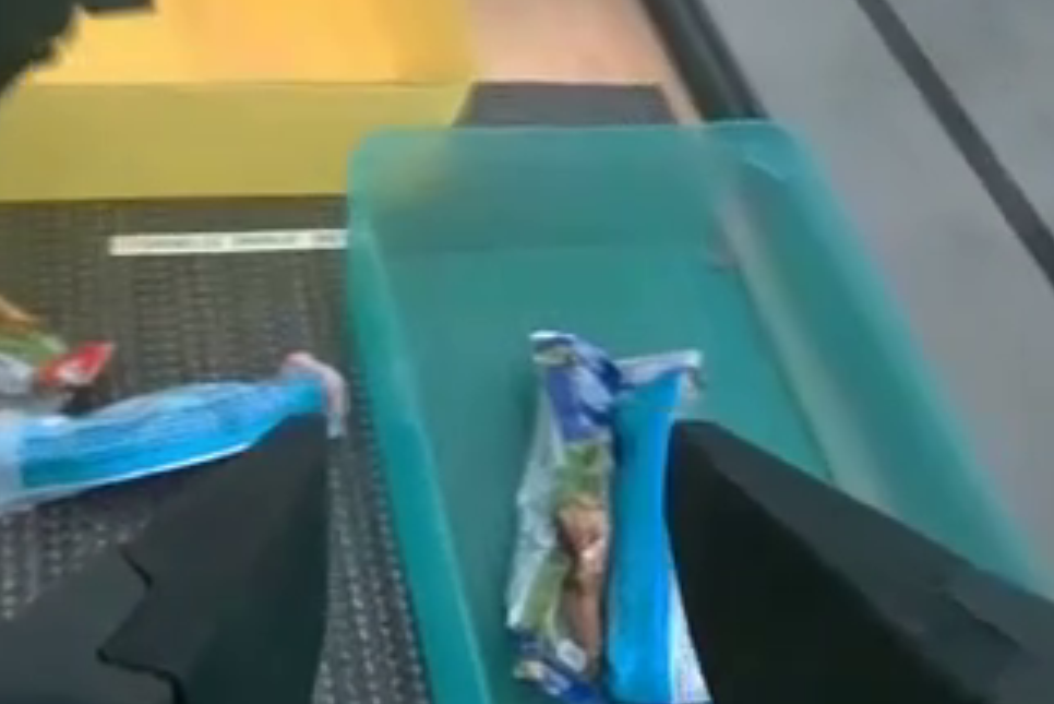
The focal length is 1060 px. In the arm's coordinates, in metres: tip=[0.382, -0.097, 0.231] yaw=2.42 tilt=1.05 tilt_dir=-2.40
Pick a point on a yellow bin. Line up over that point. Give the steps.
Yellow bin: pixel (214, 96)
Where the gripper would land: below the image
Error right in the image ≈ -0.049 m
Error up in the image ≈ 0.253 m
Image right, in the arm's axes = (cos(yaw), sin(yaw)) = (cos(2.42), sin(2.42)) = (-0.751, 0.661)
Image up, in the arm's axes = (-sin(yaw), cos(yaw)) = (-0.661, -0.751)
Move = error right × image right + error up × image up = -0.049 × (-0.751, 0.661) + 0.253 × (-0.661, -0.751) = (-0.130, -0.222) m
New position = tip + move = (0.382, -0.097) + (-0.130, -0.222) = (0.252, -0.319) m
Length of the move = √((-0.130)² + (-0.222)²) = 0.257 m
Lined up before moving (within 0.02 m)? 0.257 ≥ 0.02, so no
